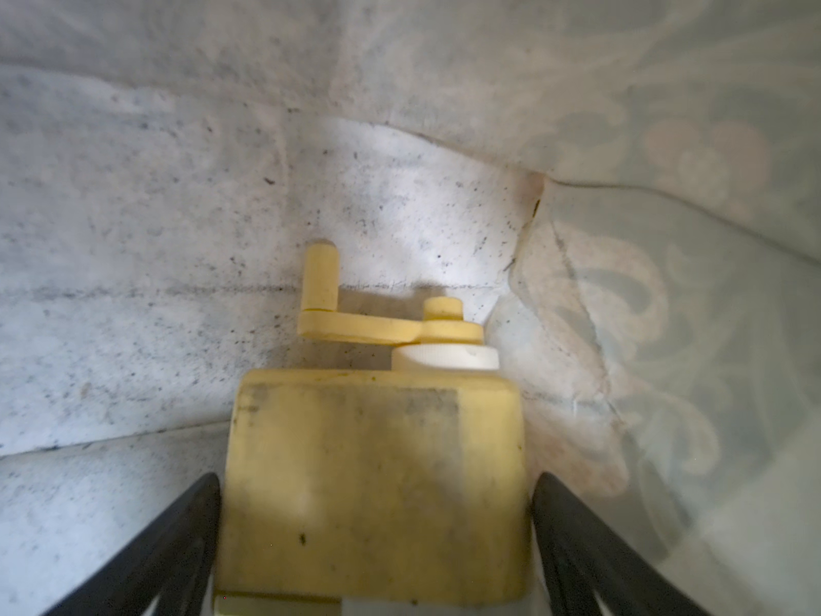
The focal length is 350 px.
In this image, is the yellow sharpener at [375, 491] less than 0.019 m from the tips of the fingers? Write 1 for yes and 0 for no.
1
